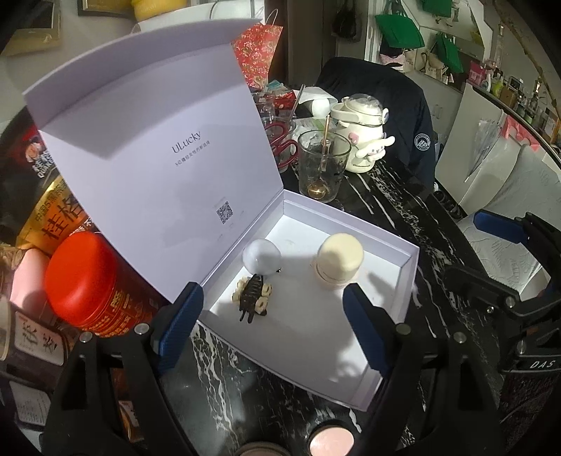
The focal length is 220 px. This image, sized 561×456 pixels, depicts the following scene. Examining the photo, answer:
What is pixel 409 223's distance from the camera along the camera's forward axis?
0.350 m

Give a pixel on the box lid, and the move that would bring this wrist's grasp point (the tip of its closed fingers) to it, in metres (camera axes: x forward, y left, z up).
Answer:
(157, 158), offset (0.032, 0.101, 0.093)

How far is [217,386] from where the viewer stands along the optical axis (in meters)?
0.201

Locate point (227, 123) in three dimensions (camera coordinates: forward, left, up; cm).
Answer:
(21.5, 5.0, 11.1)

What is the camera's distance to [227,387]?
201mm

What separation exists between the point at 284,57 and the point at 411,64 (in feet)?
8.100

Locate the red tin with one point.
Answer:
[87,284]

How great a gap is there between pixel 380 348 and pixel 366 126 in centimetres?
39.1

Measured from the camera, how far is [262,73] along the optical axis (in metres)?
0.584

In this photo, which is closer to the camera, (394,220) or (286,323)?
(286,323)

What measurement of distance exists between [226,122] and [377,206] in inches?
12.19

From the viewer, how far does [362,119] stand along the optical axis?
341 millimetres

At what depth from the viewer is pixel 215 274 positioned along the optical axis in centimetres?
24.4

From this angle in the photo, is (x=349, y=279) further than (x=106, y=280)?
Yes

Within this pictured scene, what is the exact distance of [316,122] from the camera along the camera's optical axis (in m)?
0.544

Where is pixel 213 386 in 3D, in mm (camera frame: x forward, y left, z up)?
(201, 73, -197)

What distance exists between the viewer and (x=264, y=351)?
0.230m

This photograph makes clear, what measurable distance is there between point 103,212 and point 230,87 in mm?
186
